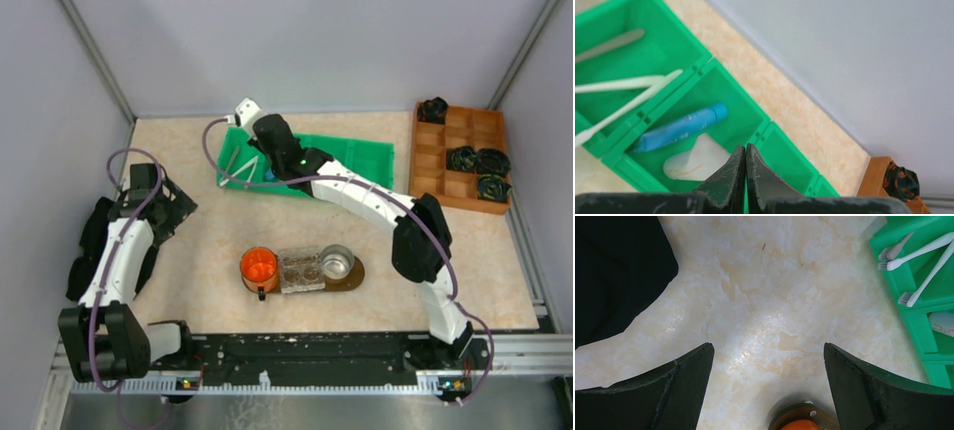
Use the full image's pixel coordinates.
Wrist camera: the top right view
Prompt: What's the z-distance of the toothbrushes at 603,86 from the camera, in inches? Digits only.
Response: 10.3

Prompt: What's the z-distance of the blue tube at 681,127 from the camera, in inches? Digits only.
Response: 12.3

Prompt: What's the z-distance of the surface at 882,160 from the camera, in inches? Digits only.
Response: 22.7

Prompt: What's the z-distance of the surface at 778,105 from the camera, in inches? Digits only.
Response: 18.3

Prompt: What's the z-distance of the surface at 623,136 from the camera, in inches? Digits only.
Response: 9.1

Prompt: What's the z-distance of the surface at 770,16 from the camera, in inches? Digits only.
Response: 16.9

